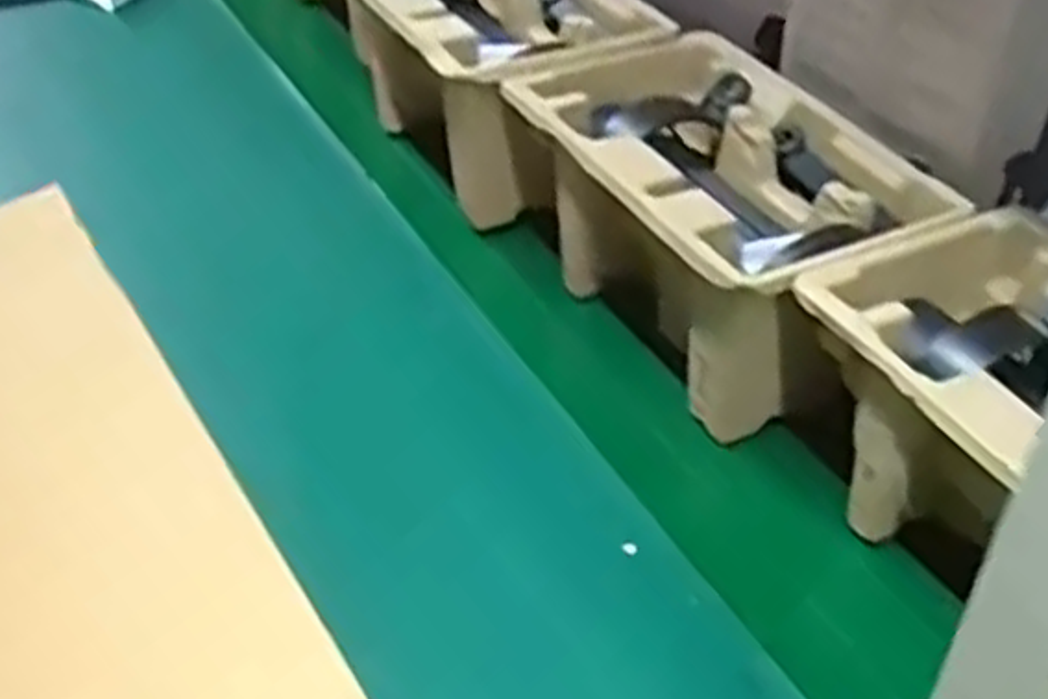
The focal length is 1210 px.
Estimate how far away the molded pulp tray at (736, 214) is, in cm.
65.2
